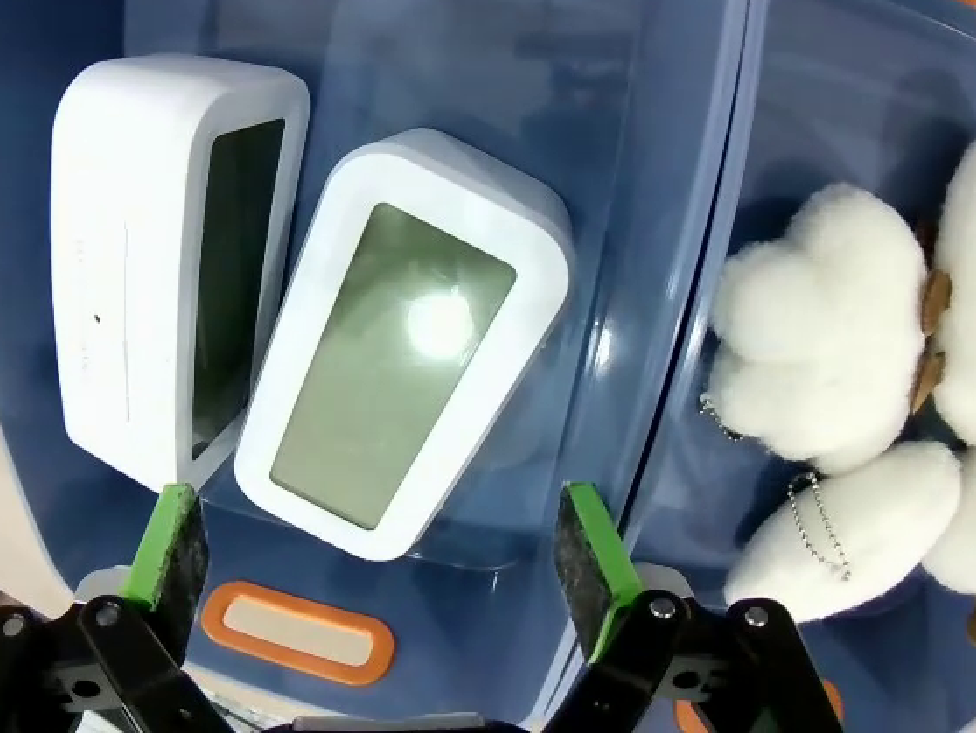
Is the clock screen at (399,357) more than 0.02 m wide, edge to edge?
yes
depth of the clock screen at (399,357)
That's 17.8 cm.
